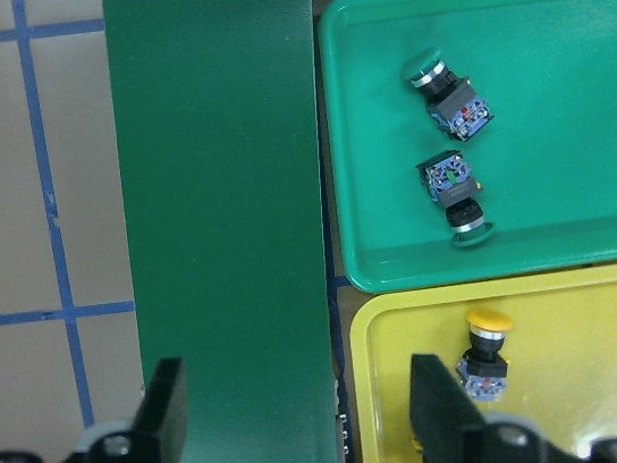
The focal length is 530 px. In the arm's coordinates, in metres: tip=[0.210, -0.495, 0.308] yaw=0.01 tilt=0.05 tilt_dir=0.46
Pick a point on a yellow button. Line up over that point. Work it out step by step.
Yellow button: pixel (488, 320)
Spot straight below the gripper: (260, 238)
Error right in the image ≈ 0.200 m
Error up in the image ≈ -0.088 m
Image right, in the arm's axes = (cos(yaw), sin(yaw)) = (cos(0.01), sin(0.01)) = (1.000, 0.010)
Image up, in the arm's axes = (-sin(yaw), cos(yaw)) = (-0.010, 1.000)
Move = error right × image right + error up × image up = 0.200 × (1.000, 0.010) + (-0.088) × (-0.010, 1.000) = (0.201, -0.086) m
New position = tip + move = (0.210, -0.495) + (0.201, -0.086) = (0.411, -0.581) m
Distance to move = √(0.201² + (-0.086)²) = 0.219 m
Lined up already (within 0.02 m)? 0.219 ≥ 0.02, so no
